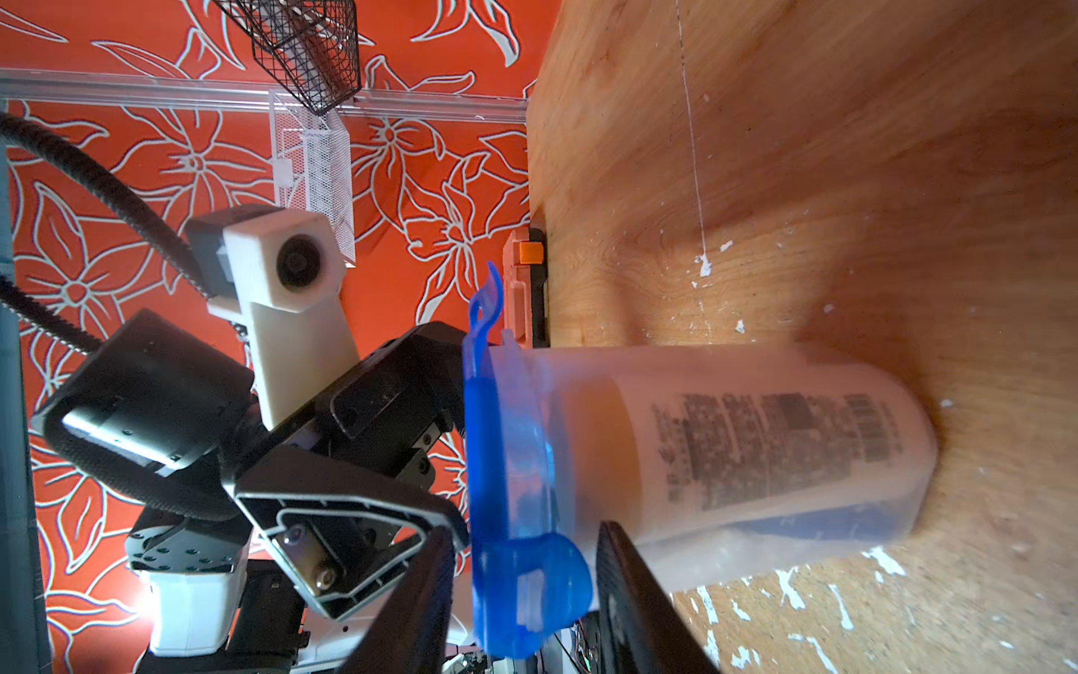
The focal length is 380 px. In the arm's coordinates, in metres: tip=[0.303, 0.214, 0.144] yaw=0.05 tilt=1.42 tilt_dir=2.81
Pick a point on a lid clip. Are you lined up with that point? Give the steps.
Lid clip: at (525, 588)
Spot straight below the gripper: (715, 525)
Offset right in the image ~ 0.007 m, after correcting for the viewing angle (in raw pixels, the point is left of the landing spot)
Offset up in the image ~ -0.006 m
Image right, in the arm's axes = (cos(yaw), sin(yaw)) = (cos(0.05), sin(0.05)) = (0.999, 0.050)
Image up, in the arm's axes = (-sin(yaw), cos(yaw)) = (-0.050, 0.999)
Move = offset right * image right + offset up * image up = 0.007 * (0.999, 0.050) + (-0.006) * (-0.050, 0.999) = (0.007, -0.006) m
Goal = tip + move = (0.303, 0.214) + (0.007, -0.006) = (0.310, 0.208) m
Length of the move = sqrt(0.007**2 + (-0.006)**2) = 0.009 m
Lined up (within 0.02 m)? 0.009 < 0.02, so yes
